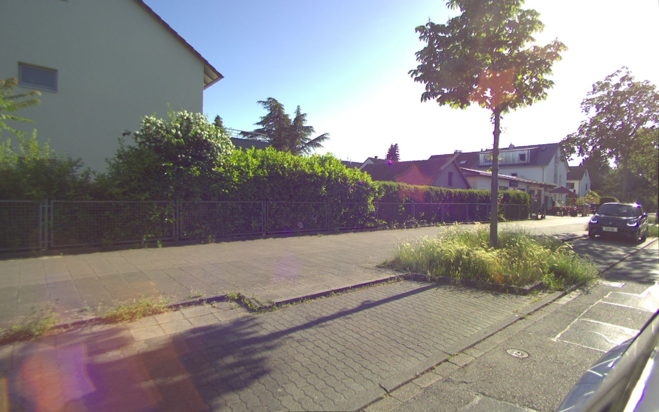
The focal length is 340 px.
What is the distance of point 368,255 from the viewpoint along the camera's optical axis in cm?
777

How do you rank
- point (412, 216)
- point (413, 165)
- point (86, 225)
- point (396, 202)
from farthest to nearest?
point (413, 165), point (412, 216), point (396, 202), point (86, 225)

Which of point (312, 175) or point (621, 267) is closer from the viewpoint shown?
point (621, 267)

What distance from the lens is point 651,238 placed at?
15058mm

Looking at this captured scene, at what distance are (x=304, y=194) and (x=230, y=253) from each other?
13.5 ft

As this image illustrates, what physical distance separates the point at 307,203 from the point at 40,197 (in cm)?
678

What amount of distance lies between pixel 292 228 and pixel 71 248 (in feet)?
18.5

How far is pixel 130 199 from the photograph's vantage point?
7.86m

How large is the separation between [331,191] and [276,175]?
246 centimetres

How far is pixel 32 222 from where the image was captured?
22.1 feet

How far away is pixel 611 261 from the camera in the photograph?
9130 mm

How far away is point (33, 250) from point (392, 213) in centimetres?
1151

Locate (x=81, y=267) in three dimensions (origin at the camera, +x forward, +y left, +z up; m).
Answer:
(5.64, 4.03, -1.05)

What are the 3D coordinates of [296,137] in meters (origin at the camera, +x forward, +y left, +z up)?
(51.10, 4.25, 9.38)

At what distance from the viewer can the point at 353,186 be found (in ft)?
41.1

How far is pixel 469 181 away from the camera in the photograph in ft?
98.5

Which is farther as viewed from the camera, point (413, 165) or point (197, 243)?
point (413, 165)

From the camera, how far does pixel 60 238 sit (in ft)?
23.0

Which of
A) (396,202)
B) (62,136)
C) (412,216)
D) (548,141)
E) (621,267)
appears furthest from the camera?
(548,141)

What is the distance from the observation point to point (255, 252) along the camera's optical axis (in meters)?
7.54

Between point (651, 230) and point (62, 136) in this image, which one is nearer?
point (62, 136)

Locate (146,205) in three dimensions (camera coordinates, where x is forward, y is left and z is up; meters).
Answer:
(8.01, 4.20, -0.08)

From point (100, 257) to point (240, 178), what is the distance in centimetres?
386
